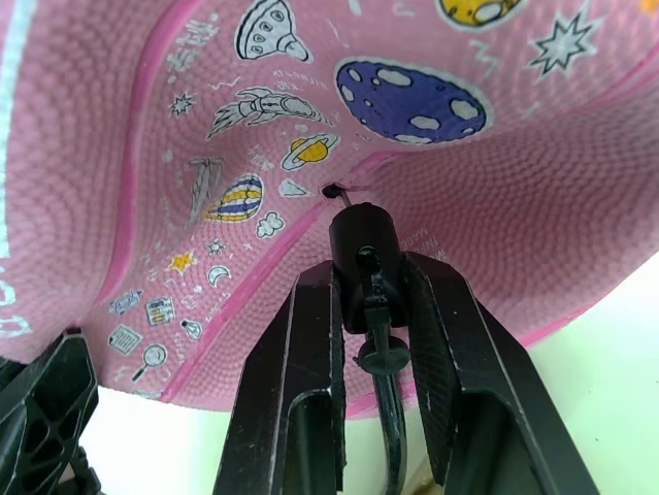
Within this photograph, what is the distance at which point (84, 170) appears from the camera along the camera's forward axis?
0.203 feet

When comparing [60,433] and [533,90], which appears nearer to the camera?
[533,90]

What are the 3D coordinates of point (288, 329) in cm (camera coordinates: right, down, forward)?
(-0.7, 1.5, 7.2)

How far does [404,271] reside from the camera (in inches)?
3.65

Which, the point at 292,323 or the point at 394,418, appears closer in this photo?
the point at 292,323

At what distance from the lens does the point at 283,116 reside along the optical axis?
9.3 centimetres

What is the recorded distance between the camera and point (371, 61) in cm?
6.5

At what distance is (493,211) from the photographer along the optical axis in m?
0.102

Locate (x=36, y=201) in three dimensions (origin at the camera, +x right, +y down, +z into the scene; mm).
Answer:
(-44, -7, 59)

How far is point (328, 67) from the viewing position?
0.070 m

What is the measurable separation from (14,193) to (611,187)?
0.346ft

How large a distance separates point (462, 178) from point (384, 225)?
0.081ft

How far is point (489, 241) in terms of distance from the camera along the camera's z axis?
10.4cm

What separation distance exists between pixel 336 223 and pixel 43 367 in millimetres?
90

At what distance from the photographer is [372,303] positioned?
3.47 inches

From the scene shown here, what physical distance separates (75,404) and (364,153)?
4.63 inches

